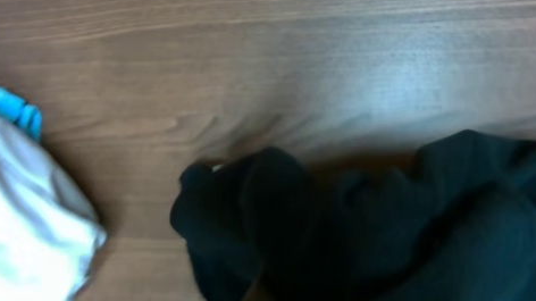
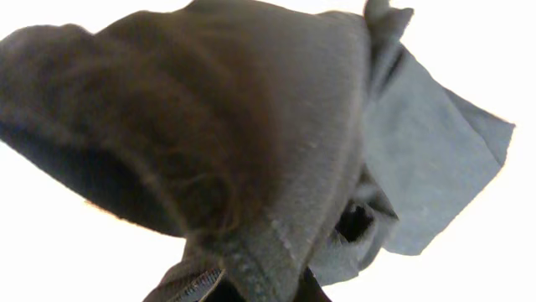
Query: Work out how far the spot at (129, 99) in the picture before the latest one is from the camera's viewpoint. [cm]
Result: 37.6 centimeters
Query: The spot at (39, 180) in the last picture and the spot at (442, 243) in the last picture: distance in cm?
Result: 45.3 centimeters
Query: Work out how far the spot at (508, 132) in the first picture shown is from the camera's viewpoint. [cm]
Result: 32.1 centimeters
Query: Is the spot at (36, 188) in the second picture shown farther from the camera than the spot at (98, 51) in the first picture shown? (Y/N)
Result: N
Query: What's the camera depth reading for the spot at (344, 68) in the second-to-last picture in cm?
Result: 34.0 centimeters
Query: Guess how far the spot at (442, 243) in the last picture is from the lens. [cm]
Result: 32.2 centimeters
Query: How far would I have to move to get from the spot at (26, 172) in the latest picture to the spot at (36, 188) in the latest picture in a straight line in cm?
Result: 1.9 centimeters
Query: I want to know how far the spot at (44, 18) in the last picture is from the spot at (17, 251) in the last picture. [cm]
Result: 25.1 centimeters
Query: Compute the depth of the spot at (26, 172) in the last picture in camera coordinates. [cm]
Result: 27.2 centimeters
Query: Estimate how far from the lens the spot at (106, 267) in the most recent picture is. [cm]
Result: 31.1 centimeters
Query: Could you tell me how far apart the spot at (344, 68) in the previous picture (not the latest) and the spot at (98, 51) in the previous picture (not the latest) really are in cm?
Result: 24.5 centimeters
